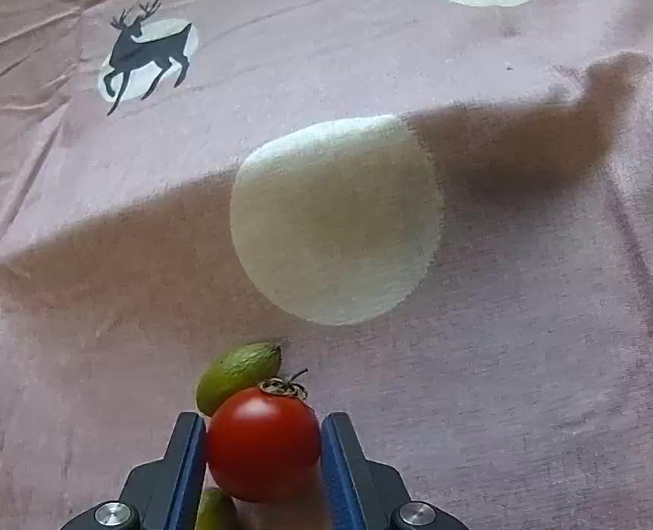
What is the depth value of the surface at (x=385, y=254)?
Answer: Around 14.1 centimetres.
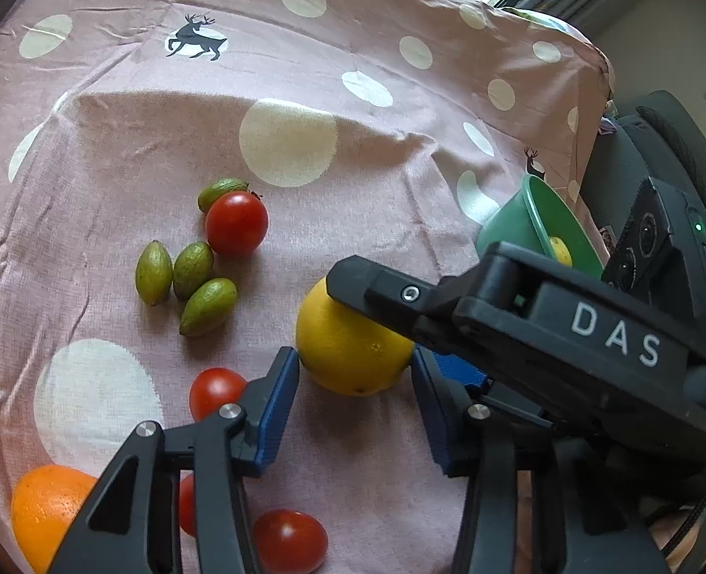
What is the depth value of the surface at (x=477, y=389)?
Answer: Around 12.5 centimetres.
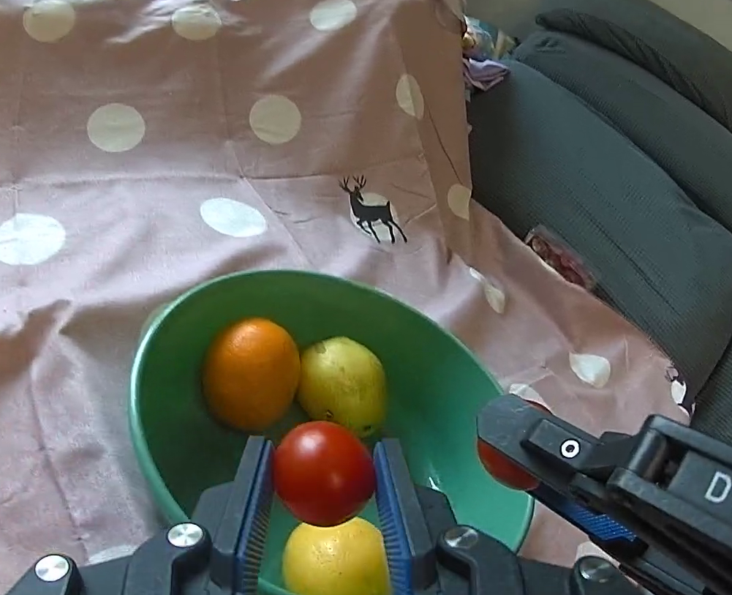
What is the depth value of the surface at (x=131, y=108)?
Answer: Around 42.9 centimetres.
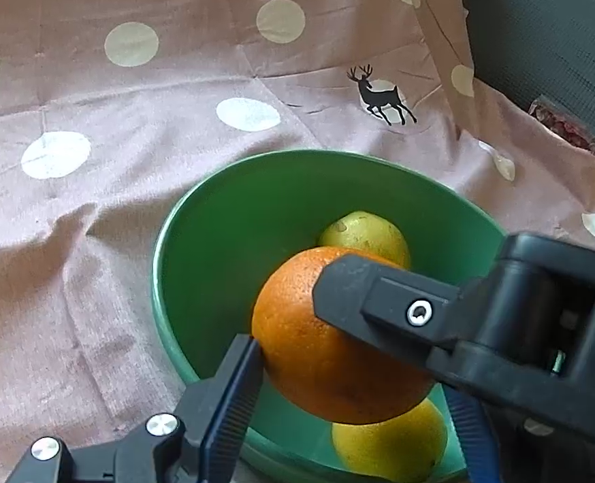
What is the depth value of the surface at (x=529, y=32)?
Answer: Around 57.0 centimetres.
